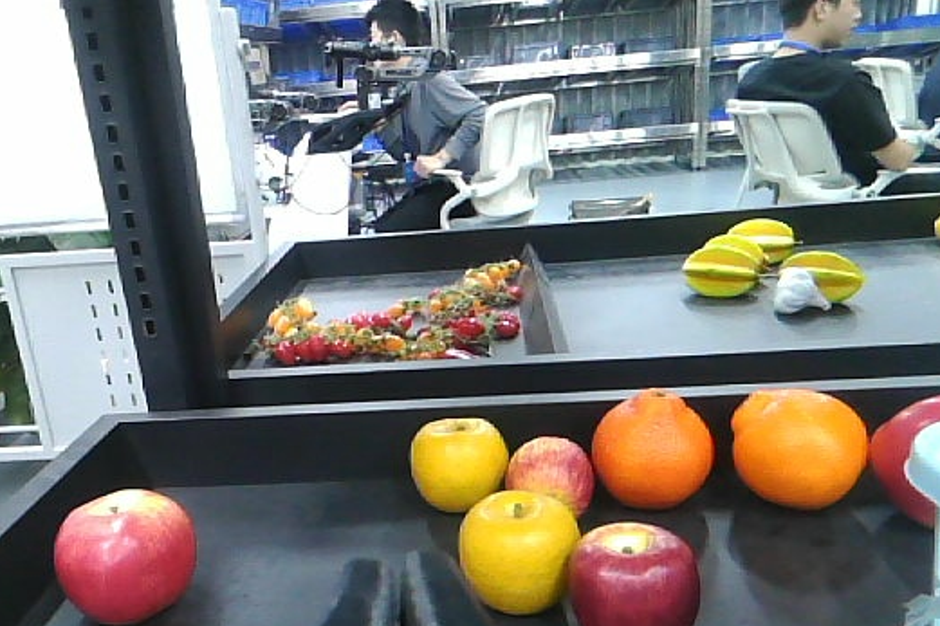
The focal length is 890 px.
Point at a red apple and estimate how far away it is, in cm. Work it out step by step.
Pixel: (547, 466)
Edge pixels: (514, 454), (595, 486)
Size in the image = sqrt((595 - 514)**2 + (486 - 454)**2) = 87 px
True size ~ 6.8 cm
Distance = focal length * true size / size in the image = 890 * 6.8 / 87 = 69.6 cm
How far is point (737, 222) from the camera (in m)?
1.502
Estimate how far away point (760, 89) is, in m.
2.612
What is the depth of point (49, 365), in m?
1.640
